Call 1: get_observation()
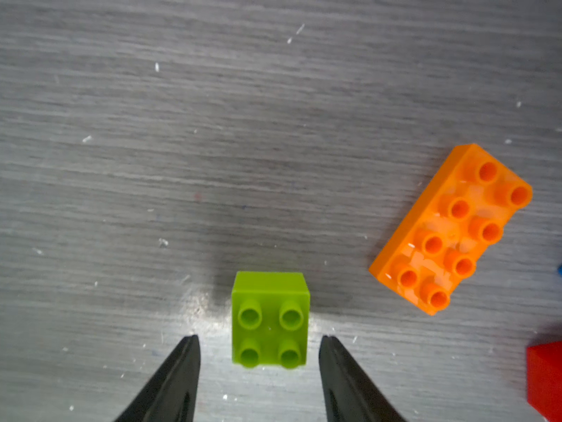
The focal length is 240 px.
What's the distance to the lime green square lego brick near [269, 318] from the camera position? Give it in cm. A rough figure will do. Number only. 9
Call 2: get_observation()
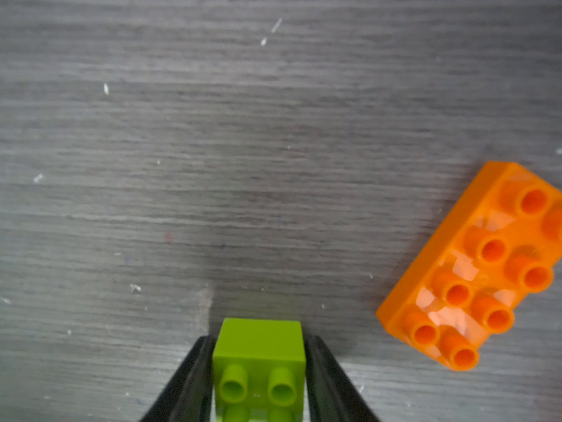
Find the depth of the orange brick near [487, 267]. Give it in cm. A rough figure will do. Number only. 8
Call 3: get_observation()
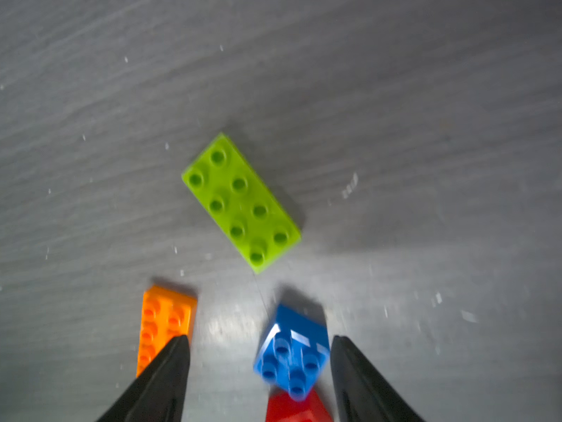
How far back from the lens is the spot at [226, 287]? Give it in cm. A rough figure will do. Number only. 14
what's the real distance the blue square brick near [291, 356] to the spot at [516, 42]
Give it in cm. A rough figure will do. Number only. 16
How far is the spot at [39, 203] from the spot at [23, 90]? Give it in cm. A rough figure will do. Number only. 7
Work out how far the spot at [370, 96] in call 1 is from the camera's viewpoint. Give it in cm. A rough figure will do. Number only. 10
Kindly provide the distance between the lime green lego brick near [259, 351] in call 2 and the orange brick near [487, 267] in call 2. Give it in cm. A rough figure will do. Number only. 8
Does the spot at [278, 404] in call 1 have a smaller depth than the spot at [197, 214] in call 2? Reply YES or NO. NO
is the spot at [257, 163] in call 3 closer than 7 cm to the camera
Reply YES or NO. NO
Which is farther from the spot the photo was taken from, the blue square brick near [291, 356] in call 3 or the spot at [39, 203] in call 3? spot at [39, 203] in call 3
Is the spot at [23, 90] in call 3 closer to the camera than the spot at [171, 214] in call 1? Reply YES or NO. NO
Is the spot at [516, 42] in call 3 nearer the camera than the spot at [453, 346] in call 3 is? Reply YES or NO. YES
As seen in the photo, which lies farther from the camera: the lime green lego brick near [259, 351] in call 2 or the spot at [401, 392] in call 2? spot at [401, 392] in call 2
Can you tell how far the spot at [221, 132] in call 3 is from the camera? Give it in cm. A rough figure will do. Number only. 13
